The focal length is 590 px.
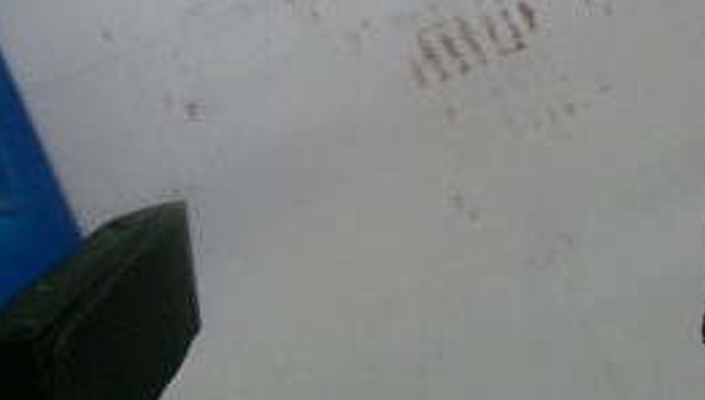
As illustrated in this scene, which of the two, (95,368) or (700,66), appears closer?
(95,368)

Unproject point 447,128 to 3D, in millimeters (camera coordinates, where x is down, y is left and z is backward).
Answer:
(-37, -49, -302)

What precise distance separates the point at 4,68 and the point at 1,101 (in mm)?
26

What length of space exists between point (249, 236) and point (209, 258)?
2.3 cm

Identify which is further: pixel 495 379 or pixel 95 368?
pixel 495 379

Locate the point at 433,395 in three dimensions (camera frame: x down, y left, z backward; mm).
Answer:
(101, -42, -302)

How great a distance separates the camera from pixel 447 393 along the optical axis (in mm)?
302

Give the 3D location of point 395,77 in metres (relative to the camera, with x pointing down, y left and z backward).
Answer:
(-0.064, -0.023, -0.302)

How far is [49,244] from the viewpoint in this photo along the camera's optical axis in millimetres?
269

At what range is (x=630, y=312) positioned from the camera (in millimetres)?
300

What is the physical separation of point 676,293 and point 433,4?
19.9cm

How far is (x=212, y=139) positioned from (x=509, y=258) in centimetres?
16.4

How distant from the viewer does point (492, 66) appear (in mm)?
302

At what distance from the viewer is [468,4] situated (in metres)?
0.302

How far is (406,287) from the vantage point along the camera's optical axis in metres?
0.302

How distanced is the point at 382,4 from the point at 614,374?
229 millimetres

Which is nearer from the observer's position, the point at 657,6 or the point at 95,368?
the point at 95,368

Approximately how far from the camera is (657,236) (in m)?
0.300

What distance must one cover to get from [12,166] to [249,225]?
0.354 feet

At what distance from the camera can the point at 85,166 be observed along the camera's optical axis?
0.304 metres

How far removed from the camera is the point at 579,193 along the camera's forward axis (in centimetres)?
30.1
